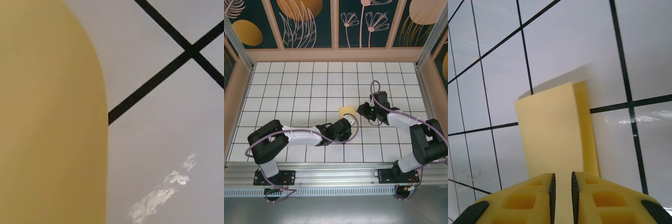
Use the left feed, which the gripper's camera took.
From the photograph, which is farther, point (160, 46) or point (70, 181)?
point (160, 46)

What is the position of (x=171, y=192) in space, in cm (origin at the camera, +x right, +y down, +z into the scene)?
(2.1, 2.9, 13.0)

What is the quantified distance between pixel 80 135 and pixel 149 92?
31 millimetres

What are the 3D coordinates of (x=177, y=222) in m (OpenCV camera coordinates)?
(0.023, 0.039, 0.127)

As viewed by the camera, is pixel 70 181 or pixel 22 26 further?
pixel 22 26

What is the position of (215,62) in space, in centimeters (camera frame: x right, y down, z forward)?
(4.0, -1.9, 14.9)

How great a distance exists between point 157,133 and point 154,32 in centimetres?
4.2

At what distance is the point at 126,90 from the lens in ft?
0.47

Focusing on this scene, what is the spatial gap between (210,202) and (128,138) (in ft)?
0.12

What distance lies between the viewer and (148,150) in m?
0.14

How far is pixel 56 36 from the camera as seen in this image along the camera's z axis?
150 mm

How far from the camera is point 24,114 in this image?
0.14 metres

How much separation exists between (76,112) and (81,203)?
0.03 meters

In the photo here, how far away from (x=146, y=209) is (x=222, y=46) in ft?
0.24

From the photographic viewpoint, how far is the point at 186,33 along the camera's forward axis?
15.3cm

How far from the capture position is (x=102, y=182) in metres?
0.13

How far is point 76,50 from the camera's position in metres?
0.15

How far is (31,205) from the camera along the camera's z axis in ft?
0.41

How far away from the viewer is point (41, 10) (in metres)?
0.15

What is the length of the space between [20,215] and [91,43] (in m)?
0.07
